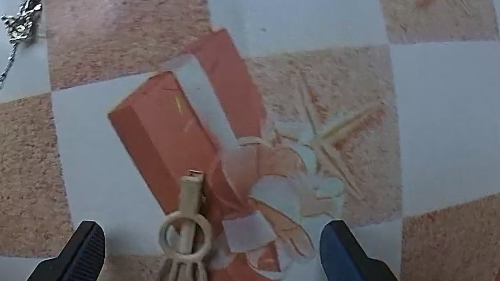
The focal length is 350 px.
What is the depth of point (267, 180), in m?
0.120
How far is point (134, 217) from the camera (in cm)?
12.4
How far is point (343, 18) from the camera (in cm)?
11.3
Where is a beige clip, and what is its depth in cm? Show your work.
Location: (184, 272)
Edges: (159, 235), (211, 240)
Size in pixels = √((211 − 159)² + (240 − 235)²) = 52 px
True size ≈ 1.9 cm
Distance = focal length × true size ÷ size in pixels = 350 × 1.9 ÷ 52 = 12.8 cm
